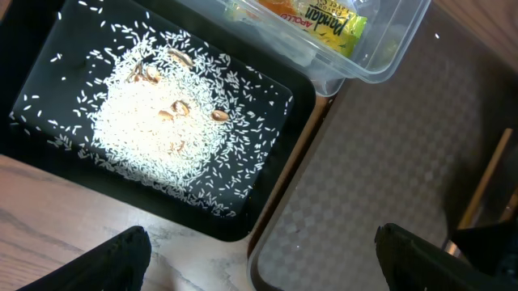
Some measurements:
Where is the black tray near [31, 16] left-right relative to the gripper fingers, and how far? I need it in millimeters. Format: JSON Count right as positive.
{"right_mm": -204}
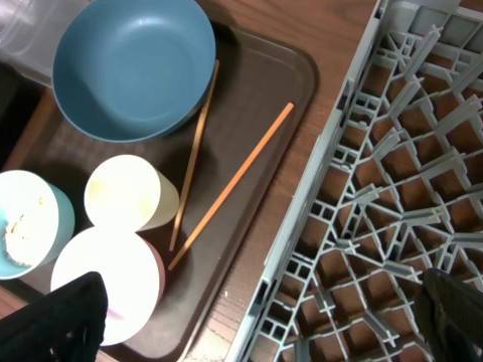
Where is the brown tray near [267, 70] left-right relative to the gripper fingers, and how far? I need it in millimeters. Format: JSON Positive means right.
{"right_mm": 11}
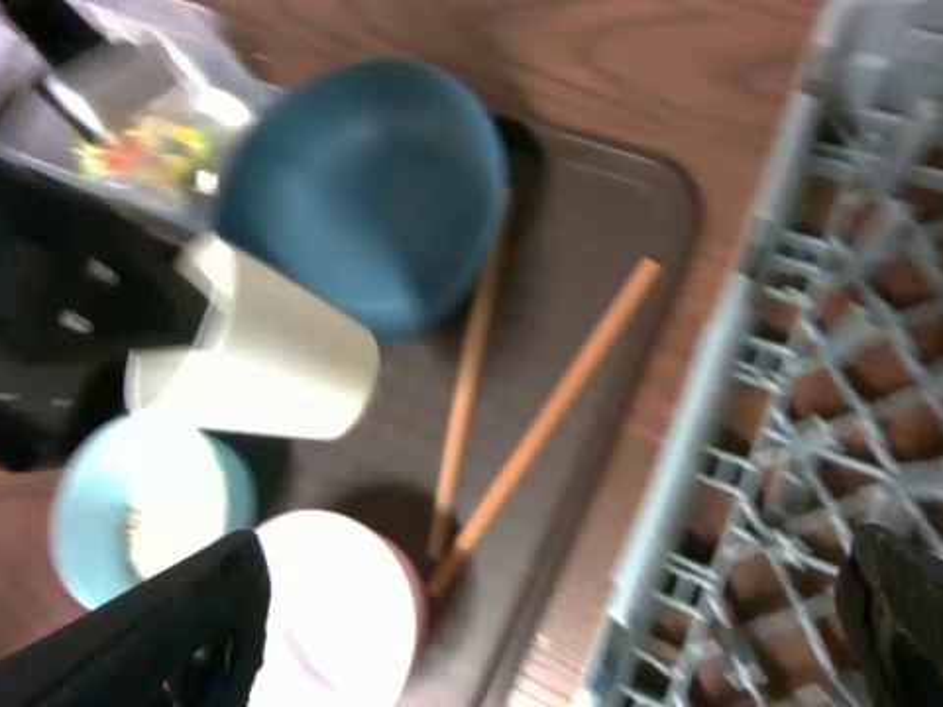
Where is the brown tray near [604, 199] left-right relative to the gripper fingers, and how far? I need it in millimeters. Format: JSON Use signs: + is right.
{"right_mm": 37}
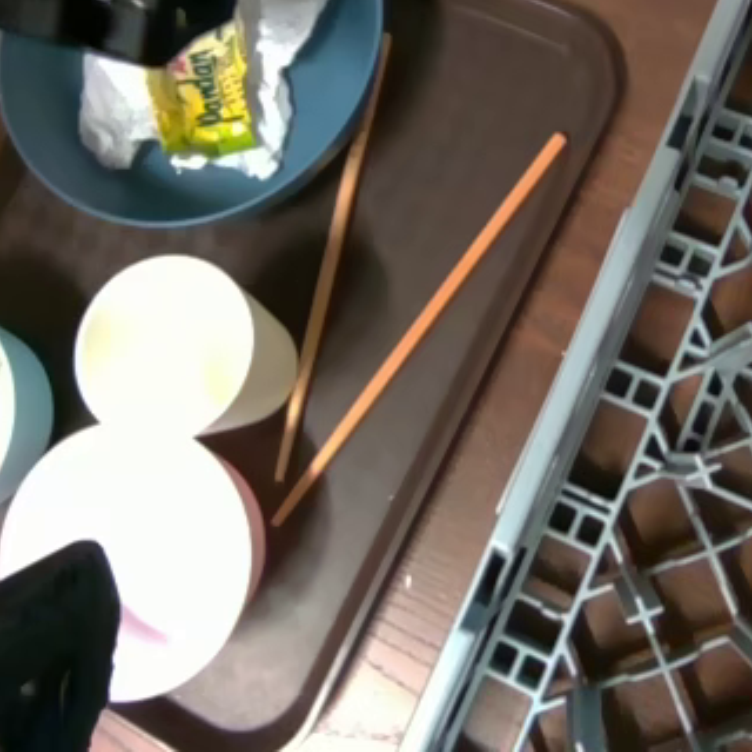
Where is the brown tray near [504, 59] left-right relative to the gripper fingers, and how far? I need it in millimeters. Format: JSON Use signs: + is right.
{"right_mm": 10}
